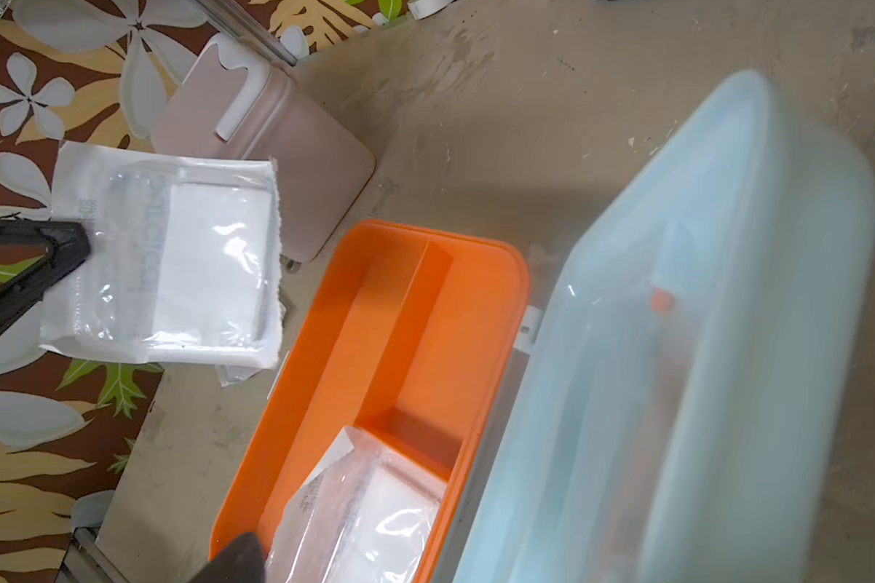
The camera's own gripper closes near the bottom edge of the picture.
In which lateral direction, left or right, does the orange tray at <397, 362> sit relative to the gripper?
I'm going with left.
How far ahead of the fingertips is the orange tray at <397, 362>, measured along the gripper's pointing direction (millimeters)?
About 175 mm, forward only.
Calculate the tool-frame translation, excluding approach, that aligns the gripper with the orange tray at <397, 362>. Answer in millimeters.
Move the gripper 46 mm left and 81 mm down.
